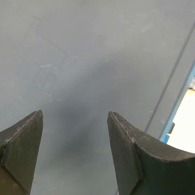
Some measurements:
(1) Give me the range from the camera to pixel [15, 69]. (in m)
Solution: roughly 0.193 meters
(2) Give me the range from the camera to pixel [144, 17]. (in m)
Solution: roughly 0.196 meters
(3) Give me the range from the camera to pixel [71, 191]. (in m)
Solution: roughly 0.197 meters
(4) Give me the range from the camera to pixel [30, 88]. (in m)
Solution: roughly 0.194 meters
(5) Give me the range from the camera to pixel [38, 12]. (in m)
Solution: roughly 0.193 meters
